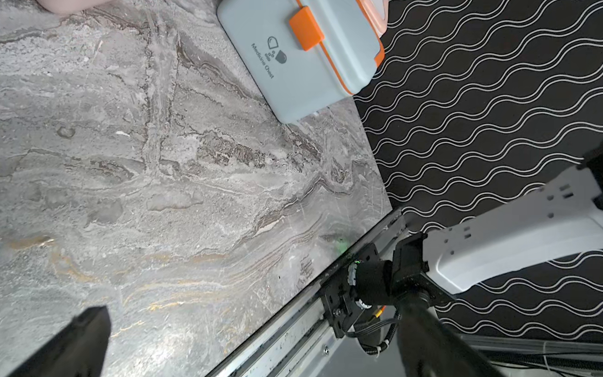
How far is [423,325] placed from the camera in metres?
0.09

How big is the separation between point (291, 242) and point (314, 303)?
0.09 meters

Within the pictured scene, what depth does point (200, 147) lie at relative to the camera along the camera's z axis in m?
0.36

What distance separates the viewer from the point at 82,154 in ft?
0.83

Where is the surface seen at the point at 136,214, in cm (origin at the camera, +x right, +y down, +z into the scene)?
(-16.2, 2.4, 28.4)

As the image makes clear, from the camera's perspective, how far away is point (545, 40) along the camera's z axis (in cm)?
58.7

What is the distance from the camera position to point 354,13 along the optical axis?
0.44 metres

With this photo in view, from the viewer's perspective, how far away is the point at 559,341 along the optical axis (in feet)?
2.26

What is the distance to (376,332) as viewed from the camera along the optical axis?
0.52 metres

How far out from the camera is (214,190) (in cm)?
36.5

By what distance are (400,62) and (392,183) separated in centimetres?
27.3

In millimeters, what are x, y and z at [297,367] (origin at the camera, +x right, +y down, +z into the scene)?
(-9, 207, 414)

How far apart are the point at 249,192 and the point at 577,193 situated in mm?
349

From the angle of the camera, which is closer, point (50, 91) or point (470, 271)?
point (50, 91)

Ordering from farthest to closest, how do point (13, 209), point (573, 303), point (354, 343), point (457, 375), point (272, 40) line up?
point (573, 303) > point (354, 343) > point (272, 40) > point (13, 209) > point (457, 375)

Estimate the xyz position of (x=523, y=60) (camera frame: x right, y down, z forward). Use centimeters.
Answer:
(40.3, -22.4, 61.0)

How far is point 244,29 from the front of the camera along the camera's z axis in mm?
425

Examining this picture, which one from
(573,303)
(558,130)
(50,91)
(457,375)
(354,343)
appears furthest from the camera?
(573,303)

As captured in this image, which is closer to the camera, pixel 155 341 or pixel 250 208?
pixel 155 341

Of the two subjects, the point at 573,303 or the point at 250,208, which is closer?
the point at 250,208

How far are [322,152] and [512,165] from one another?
1.226 feet

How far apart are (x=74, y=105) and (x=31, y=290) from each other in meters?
0.15

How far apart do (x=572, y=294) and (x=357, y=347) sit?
424 millimetres
